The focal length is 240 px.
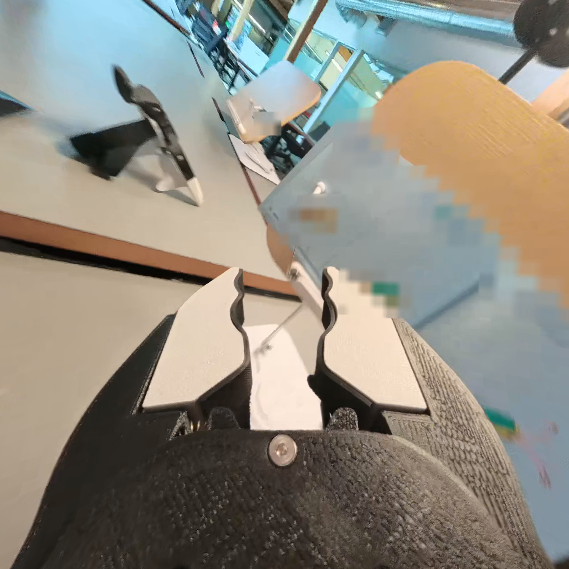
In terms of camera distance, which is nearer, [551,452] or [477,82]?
[551,452]

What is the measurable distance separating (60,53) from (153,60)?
50.4 centimetres

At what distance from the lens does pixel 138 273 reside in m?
0.32

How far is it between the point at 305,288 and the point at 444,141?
17.1 cm

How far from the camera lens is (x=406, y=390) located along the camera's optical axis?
6.5 centimetres

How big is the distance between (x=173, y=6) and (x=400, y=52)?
12.753 feet

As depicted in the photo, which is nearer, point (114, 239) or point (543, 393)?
point (543, 393)

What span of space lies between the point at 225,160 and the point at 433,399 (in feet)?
2.40

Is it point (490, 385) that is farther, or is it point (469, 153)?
point (469, 153)

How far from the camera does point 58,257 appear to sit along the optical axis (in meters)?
0.27

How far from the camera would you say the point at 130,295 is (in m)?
0.29

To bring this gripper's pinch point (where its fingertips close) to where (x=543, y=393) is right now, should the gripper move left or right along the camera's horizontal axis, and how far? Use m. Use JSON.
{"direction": "right", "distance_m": 0.178}

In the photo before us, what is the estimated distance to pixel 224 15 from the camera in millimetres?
4749

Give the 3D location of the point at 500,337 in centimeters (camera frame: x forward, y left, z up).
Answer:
(17.2, -15.6, -3.8)

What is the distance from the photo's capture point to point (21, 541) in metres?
0.15

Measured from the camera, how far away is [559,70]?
2608mm

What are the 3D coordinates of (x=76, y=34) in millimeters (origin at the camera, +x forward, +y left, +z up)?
(578, 505, 606)

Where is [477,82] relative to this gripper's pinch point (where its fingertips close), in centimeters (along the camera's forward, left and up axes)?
(5.1, -15.7, 15.5)

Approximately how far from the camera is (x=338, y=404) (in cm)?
7.1

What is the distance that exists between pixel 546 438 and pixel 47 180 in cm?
50.7

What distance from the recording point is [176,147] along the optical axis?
1.100ft

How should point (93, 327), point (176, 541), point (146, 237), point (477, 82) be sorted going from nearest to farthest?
point (176, 541) < point (477, 82) < point (93, 327) < point (146, 237)

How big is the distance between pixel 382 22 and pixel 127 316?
7159 millimetres

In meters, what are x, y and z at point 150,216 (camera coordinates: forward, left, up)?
(0.331, 0.185, 0.094)

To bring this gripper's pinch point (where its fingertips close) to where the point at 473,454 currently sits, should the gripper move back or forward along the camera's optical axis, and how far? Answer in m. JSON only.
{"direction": "back", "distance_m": 0.091}

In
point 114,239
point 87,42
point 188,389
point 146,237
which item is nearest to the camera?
point 188,389

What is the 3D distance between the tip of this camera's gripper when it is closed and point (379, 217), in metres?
0.12
